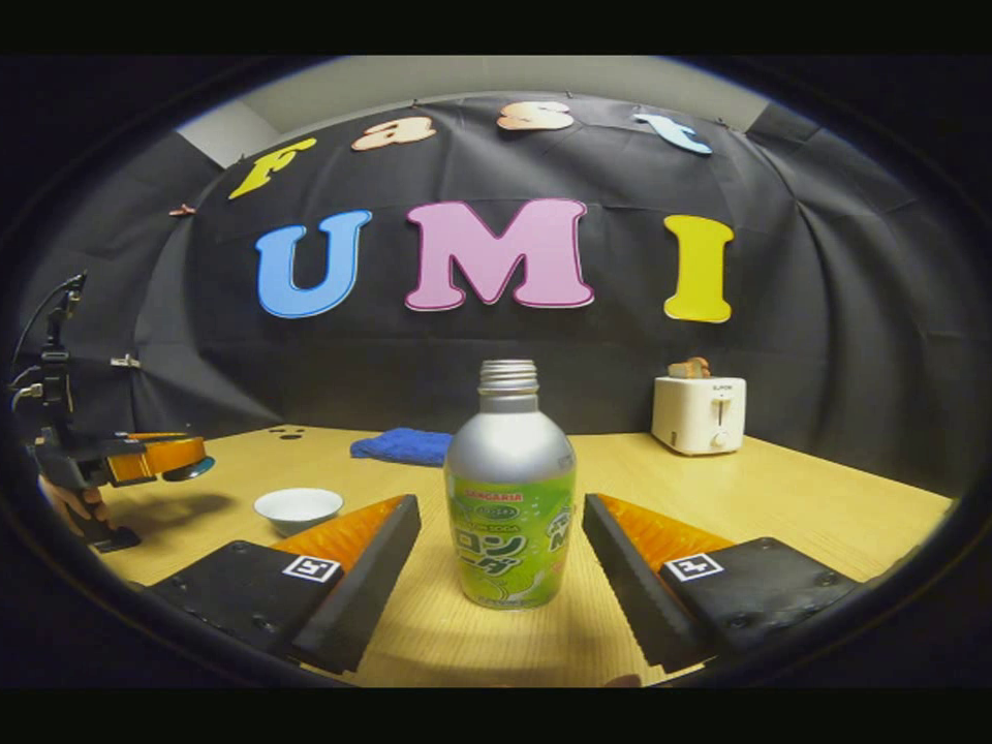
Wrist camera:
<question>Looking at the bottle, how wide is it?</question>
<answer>63 mm</answer>
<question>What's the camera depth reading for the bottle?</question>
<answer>143 mm</answer>
